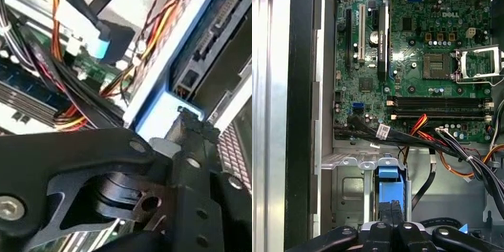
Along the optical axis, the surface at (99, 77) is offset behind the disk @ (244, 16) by 17 cm.
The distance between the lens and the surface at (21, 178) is 8 cm.
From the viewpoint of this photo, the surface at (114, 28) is 14 cm away.
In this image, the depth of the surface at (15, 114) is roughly 34 cm.
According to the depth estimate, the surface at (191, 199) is 9 cm from the camera.
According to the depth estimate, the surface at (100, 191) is 11 cm from the camera.
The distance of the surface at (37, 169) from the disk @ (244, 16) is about 11 cm.
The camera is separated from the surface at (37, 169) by 9 cm.
